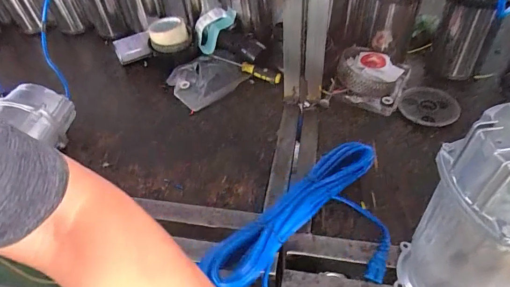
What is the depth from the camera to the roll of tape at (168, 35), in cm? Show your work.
Edge pixels: (148, 34), (189, 34)
Real size across the view ≈ 10.3 cm
Size in pixels = 189 − 148 = 41 px
Focal length ≈ 340 px
Distance = focal length × real size / size in pixels = 340 × 10.3 / 41 = 85.4 cm
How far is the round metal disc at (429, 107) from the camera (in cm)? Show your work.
Edge pixels: (399, 99), (461, 113)
Real size across the view ≈ 13.4 cm
Size in pixels = √((461 − 399)² + (113 − 99)²) = 64 px
Distance = focal length × real size / size in pixels = 340 × 13.4 / 64 = 71.2 cm
